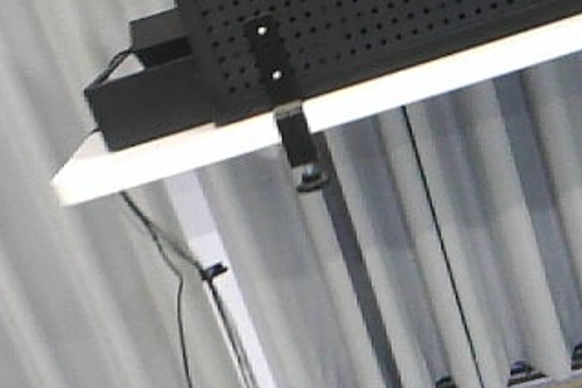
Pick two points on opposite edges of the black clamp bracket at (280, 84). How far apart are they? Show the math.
Actual size ≈ 17.8 cm
Edges: (257, 17), (316, 190)
Size in pixels = √((316 - 257)² + (190 - 17)²) = 183 px
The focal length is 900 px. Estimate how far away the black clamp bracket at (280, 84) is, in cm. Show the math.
Distance from the camera = focal length · actual size / size in pixels = 900 · 17.8 / 183 = 87.5 cm
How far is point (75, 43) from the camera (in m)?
1.595
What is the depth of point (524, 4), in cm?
86.2
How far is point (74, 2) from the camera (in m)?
1.572
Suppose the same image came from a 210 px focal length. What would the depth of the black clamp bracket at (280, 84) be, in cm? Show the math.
Distance from the camera = focal length · actual size / size in pixels = 210 · 17.8 / 183 = 20.4 cm
